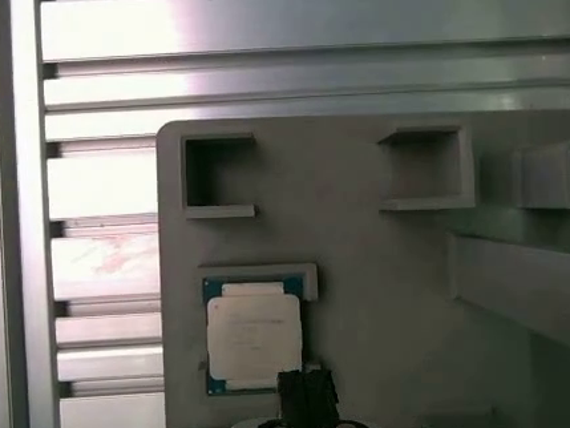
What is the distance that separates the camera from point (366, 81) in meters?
0.27

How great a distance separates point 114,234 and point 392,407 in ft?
0.53

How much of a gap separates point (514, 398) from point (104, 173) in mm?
233

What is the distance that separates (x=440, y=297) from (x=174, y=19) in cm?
19.2

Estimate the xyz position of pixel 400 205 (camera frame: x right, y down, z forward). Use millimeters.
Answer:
(48, -4, 223)

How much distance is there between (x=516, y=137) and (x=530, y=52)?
0.154ft

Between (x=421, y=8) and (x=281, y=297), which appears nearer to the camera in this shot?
(x=281, y=297)

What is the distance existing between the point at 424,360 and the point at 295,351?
0.221ft

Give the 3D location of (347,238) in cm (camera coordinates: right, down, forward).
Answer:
(3.1, 1.2, 26.1)

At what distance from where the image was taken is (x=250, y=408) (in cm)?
25.5

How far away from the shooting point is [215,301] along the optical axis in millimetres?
243

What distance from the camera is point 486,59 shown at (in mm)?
269

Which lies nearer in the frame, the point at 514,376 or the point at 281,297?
the point at 281,297

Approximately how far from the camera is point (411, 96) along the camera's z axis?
10.53 inches

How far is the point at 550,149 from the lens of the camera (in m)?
0.23

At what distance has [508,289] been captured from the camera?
20.8cm

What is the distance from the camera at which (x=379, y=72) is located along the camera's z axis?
0.874 ft

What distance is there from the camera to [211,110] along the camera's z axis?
26.3cm

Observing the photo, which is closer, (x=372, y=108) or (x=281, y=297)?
(x=281, y=297)

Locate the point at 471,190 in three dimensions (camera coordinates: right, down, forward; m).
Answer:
(0.078, -0.010, 0.223)

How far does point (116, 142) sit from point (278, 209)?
0.291 ft
